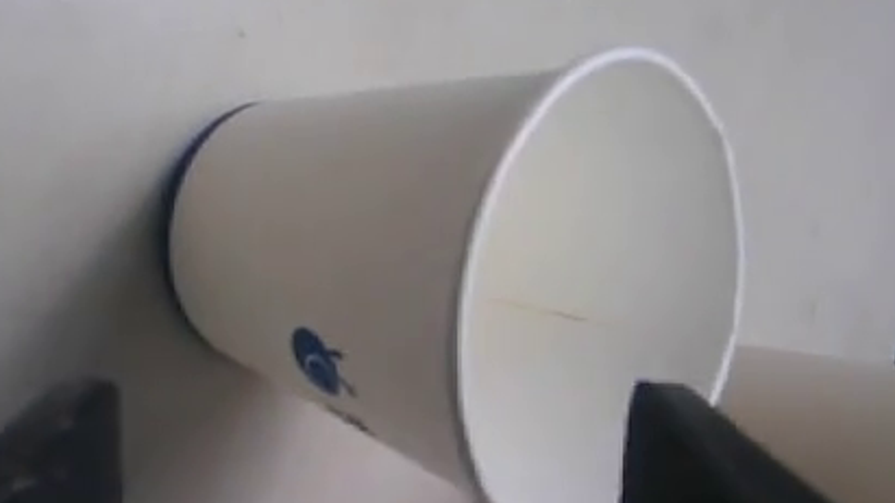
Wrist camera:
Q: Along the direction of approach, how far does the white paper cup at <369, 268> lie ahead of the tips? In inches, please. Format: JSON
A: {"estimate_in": 1.7}
